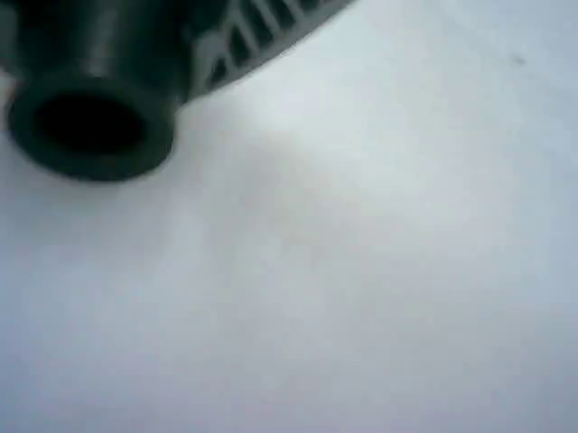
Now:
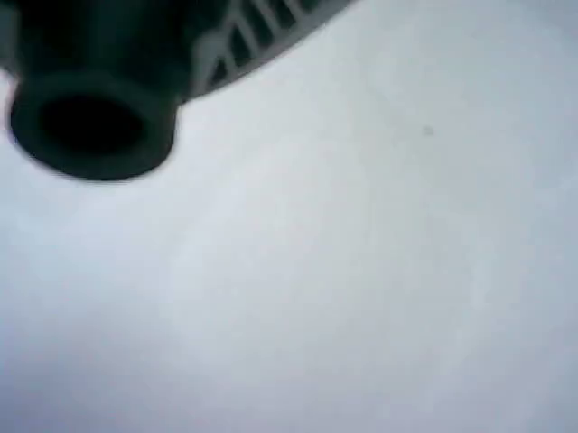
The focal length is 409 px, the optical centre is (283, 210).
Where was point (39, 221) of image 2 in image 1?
out of view
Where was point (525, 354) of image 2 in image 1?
out of view
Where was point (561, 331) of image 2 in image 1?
out of view
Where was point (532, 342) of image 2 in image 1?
out of view
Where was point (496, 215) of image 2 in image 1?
out of view
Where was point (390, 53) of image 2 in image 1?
out of view
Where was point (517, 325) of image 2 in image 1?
out of view
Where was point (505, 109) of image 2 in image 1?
out of view
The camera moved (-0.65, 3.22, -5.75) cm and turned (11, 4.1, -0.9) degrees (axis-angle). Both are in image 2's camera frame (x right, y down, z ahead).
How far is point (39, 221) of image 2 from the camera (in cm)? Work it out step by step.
In image 1: out of view, so can't triangulate
Depth ≈ 20.4 cm
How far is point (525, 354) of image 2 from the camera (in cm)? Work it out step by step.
In image 1: out of view, so can't triangulate
Depth ≈ 23.0 cm
